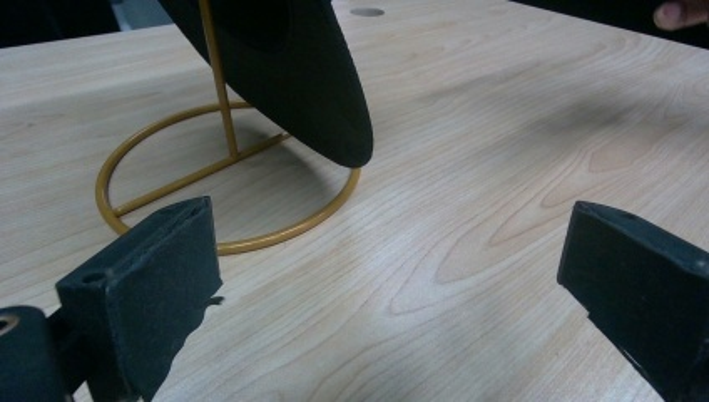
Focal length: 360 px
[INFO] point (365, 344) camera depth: 144 mm
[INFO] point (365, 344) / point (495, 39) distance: 433 mm
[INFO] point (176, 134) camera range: 261 mm
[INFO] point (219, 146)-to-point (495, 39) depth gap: 197 mm
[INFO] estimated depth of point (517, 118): 291 mm
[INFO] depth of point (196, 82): 329 mm
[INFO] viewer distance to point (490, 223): 198 mm
